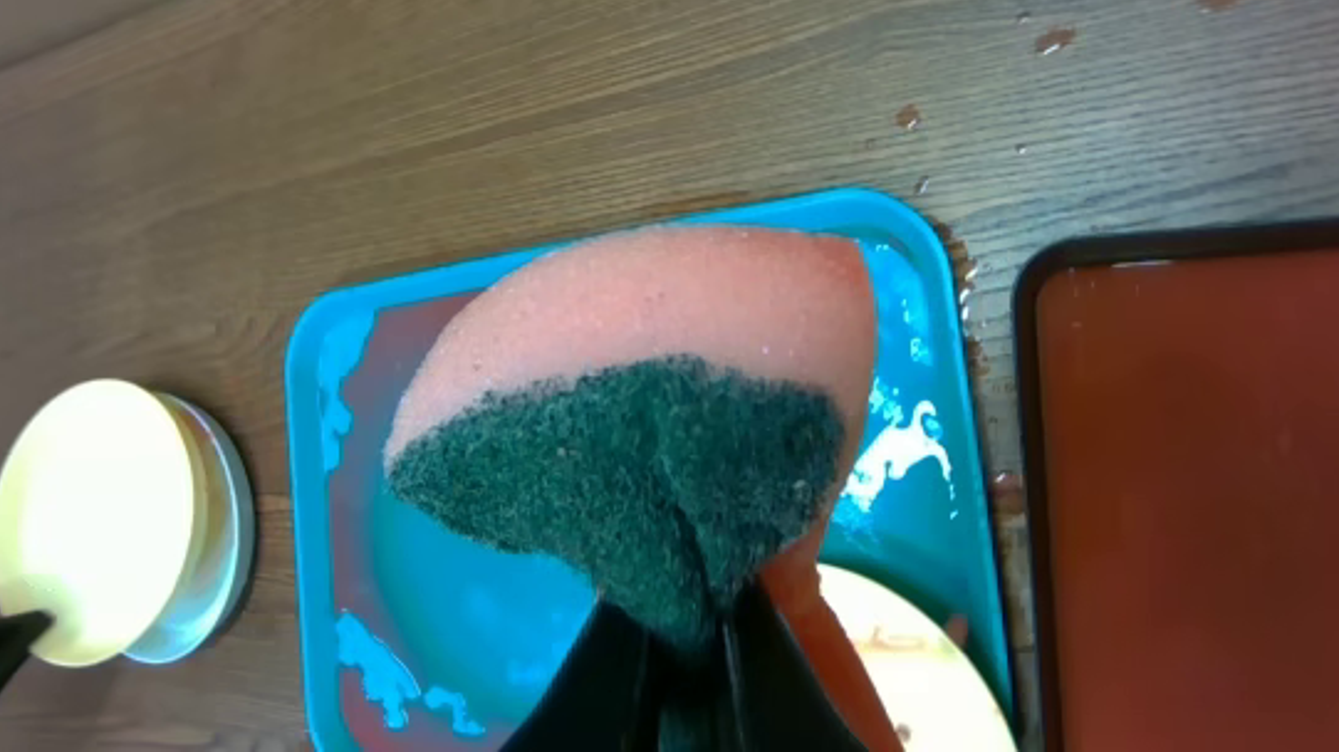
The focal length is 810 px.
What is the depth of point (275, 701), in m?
0.528
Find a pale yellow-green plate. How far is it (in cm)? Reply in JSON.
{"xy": [92, 530], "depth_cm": 56.4}
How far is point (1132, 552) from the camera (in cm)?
32.7
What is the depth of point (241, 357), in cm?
55.9
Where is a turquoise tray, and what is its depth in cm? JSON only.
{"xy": [439, 619], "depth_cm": 47.2}
